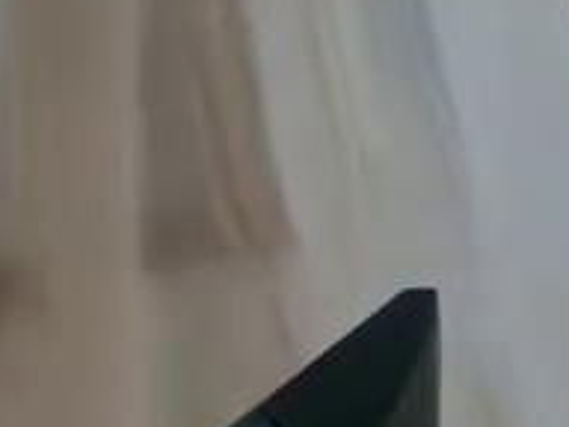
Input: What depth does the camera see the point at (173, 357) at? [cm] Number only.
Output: 24.3
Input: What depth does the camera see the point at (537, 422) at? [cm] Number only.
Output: 21.4
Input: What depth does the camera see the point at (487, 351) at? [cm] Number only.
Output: 22.6
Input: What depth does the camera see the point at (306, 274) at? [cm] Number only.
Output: 24.7
